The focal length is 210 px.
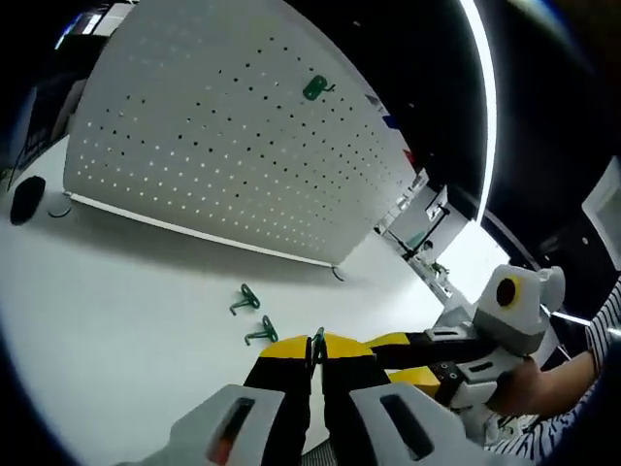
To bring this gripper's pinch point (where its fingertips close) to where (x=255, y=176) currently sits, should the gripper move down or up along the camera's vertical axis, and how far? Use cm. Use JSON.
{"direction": "up", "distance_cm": 15.1}

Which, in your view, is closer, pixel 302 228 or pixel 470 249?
pixel 302 228

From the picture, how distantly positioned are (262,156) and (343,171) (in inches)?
6.52

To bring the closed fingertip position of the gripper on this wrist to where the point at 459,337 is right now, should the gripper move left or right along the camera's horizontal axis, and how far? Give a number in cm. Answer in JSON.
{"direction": "right", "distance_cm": 12.7}

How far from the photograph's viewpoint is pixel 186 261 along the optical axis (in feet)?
0.88

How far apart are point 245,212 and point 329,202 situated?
17.7cm

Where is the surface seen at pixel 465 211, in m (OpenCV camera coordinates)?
(4.177, -0.758, 4.457)

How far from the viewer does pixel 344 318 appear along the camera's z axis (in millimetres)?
434

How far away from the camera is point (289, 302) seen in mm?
362

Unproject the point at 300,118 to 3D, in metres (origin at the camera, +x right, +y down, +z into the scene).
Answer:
(-0.019, -0.183, 0.277)

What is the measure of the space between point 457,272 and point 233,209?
224.92 inches

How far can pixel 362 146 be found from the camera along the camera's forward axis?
36.3 cm

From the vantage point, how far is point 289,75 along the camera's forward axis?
219 millimetres

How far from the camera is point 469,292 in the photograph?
4066 millimetres

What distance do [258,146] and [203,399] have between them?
1.095 feet

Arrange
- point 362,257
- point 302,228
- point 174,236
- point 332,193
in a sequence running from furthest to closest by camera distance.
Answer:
point 362,257 > point 302,228 > point 332,193 > point 174,236

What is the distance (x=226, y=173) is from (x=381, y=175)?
33.7 cm

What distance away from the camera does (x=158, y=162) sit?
21.4 cm

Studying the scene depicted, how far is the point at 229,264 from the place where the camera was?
1.095 feet

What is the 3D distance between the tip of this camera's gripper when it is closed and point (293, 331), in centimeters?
21.3

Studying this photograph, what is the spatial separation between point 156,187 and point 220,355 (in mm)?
249

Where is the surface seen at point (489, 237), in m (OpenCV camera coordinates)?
(4.724, -0.041, 3.974)

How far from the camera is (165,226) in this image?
0.915ft

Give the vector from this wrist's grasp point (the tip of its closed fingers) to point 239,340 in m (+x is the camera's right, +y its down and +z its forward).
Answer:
(-0.093, 0.081, 0.108)

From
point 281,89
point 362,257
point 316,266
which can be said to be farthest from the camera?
point 362,257

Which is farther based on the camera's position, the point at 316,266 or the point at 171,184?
the point at 316,266
